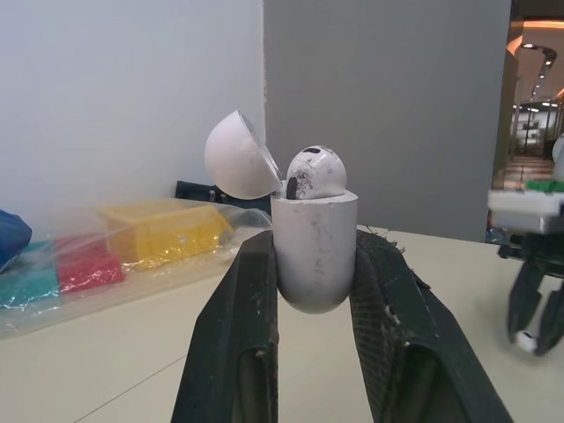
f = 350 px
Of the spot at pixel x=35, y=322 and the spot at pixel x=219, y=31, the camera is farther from the spot at pixel x=219, y=31.
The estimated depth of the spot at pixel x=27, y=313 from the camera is 350 millimetres.
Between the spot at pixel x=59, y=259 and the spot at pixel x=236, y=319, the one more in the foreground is the spot at pixel x=236, y=319.
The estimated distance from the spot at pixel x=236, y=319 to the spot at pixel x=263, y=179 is 34 millimetres.
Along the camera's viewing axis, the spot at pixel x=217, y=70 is 802 millimetres out.
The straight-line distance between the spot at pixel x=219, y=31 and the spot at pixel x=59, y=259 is 616 millimetres.
